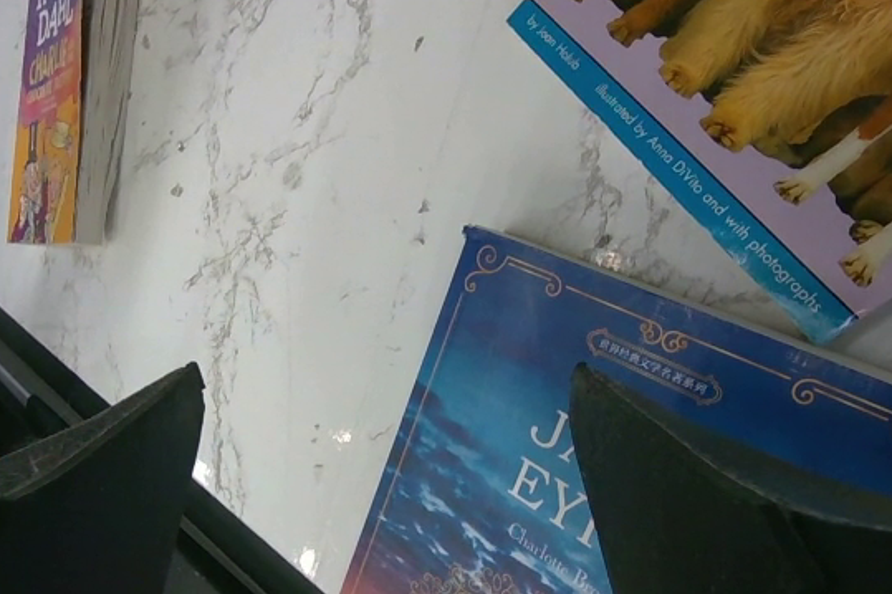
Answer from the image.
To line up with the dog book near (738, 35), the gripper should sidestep right.
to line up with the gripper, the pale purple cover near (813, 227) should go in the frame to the left.
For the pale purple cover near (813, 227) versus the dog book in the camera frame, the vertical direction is down.
